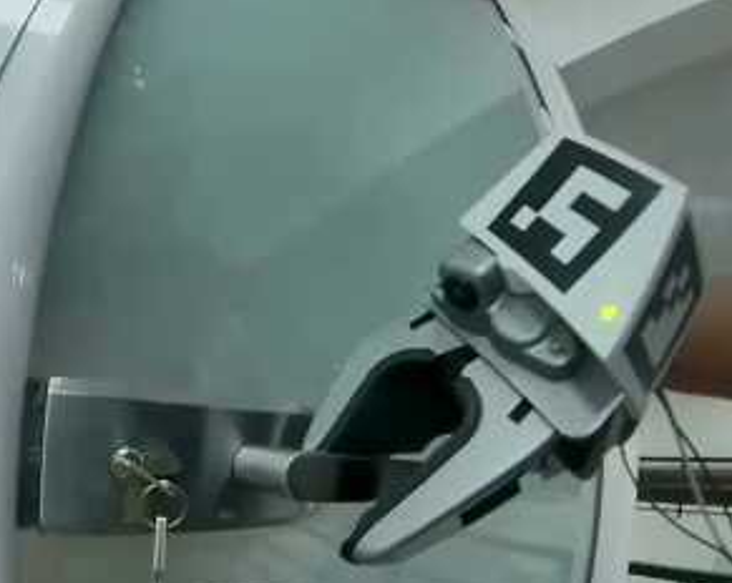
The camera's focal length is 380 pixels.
Depth of the point at (479, 340) from the viewer? 0.186 m
I need to know which of the point at (469, 320) and the point at (499, 466) is farther from the camera. the point at (469, 320)
depth of the point at (509, 415) 0.162 m
Say how far the point at (509, 415) is from the point at (516, 312). 0.044 m
How far into the scene is the point at (516, 312), counting from the camera? 0.175 m
